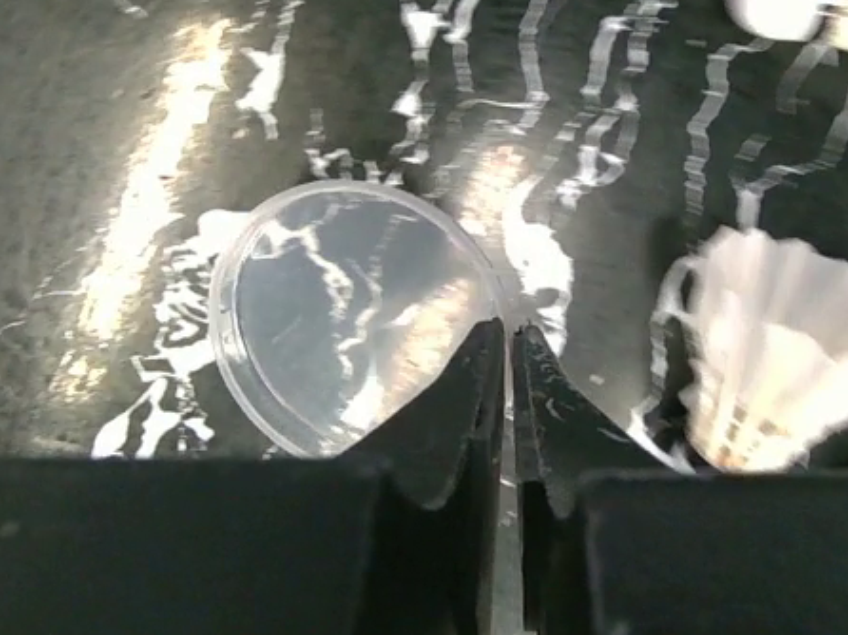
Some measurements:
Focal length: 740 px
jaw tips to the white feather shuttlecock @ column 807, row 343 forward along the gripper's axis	1.6 centimeters
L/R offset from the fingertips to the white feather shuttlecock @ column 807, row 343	right: 7.2 centimeters
